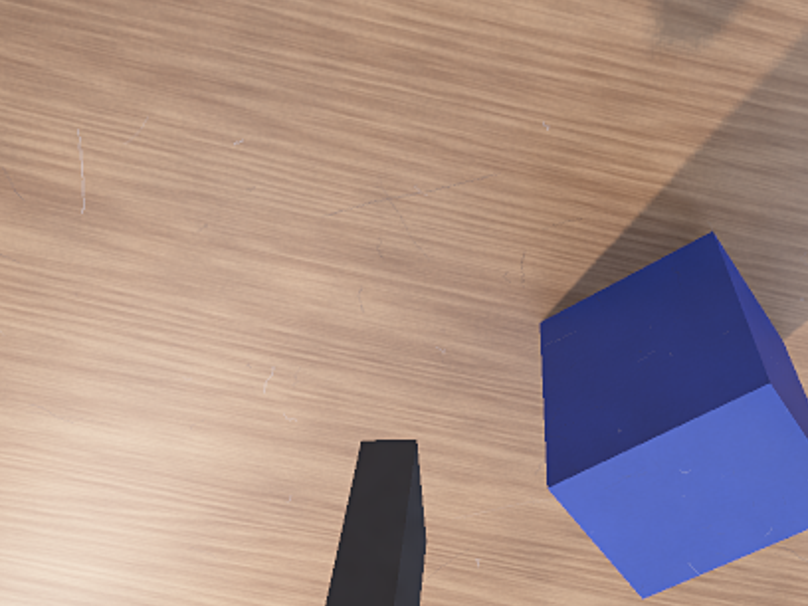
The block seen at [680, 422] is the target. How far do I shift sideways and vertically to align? About 0.1 centimeters to the right and 1.1 centimeters up.
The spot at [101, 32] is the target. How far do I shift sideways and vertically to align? About 9.2 centimeters to the left and 5.9 centimeters up.
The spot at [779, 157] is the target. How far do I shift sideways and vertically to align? About 2.3 centimeters to the right and 3.6 centimeters up.
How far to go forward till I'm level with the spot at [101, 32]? 4.2 centimeters along the approach axis.
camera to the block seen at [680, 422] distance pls Estimated at 13.9 centimeters.
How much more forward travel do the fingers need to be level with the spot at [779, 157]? 4.3 centimeters or so.
